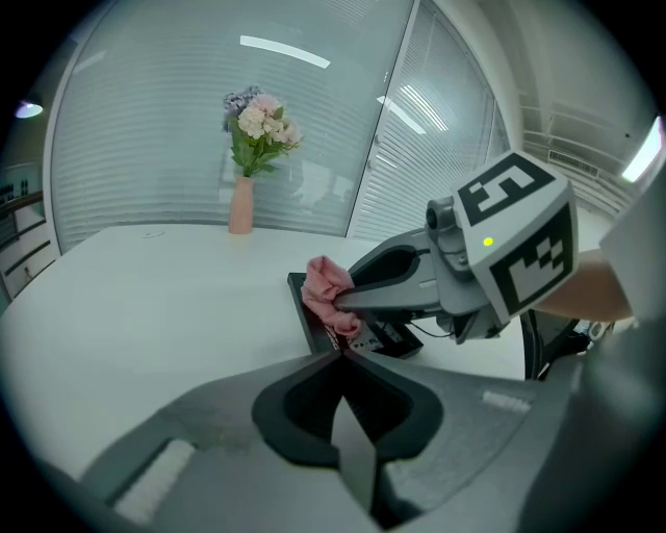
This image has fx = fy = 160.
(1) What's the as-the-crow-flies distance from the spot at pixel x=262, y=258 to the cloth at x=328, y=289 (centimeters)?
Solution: 16.1
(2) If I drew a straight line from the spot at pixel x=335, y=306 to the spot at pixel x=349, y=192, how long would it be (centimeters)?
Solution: 46.6
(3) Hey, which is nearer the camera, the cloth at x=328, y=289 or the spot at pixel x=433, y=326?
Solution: cloth at x=328, y=289
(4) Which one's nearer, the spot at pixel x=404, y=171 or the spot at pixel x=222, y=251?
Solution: spot at pixel x=222, y=251
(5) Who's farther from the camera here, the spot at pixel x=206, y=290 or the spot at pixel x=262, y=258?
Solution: spot at pixel x=262, y=258
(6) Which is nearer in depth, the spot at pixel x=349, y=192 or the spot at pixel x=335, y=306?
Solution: spot at pixel x=335, y=306
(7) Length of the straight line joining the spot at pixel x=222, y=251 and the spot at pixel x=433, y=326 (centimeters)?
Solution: 36.0
